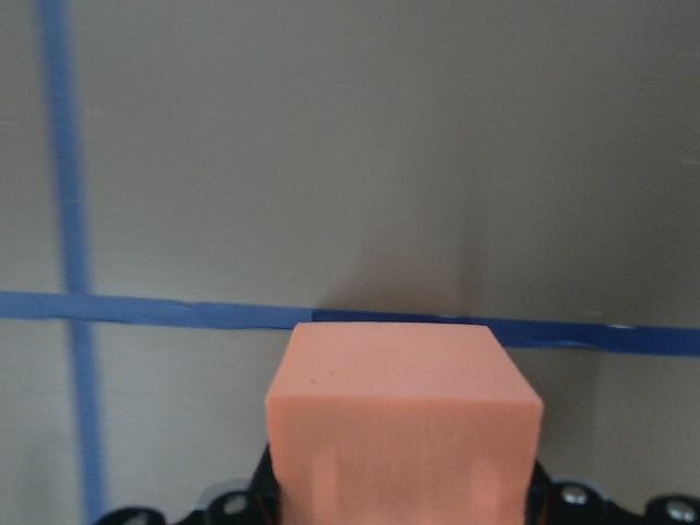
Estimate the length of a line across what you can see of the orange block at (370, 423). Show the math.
Actual span ~ 6.0 cm
Edge pixels: (268, 423), (539, 423)
Span in pixels = 539 - 268 = 271 px
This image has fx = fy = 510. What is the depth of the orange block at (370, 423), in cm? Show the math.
Depth = focal length * actual span / span in pixels = 510 * 6.0 / 271 = 11.3 cm
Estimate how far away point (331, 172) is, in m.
0.167
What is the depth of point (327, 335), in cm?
14.9
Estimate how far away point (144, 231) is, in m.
0.175
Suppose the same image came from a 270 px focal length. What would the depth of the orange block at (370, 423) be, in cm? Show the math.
Depth = focal length * actual span / span in pixels = 270 * 6.0 / 271 = 6.0 cm
